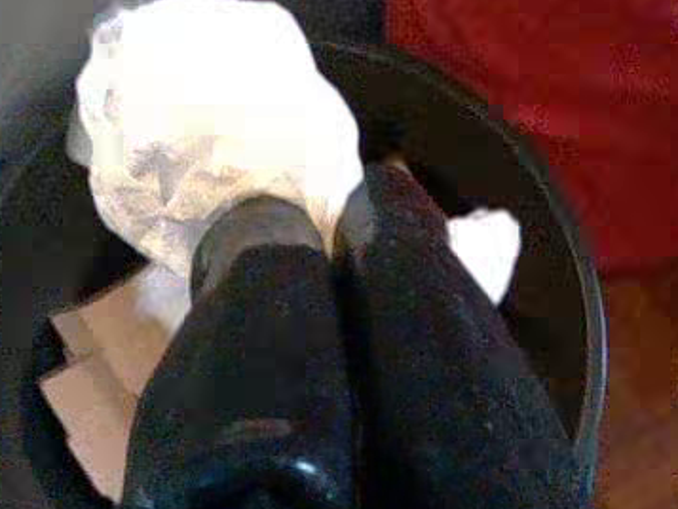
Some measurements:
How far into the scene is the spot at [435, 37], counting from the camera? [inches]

~14.0 in

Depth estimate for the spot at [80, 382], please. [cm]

~38.4 cm

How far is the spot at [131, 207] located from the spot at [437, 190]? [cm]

~32.1 cm

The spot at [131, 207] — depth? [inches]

~3.6 in

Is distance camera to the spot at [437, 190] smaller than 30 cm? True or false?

false

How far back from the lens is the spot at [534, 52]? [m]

~0.332 m

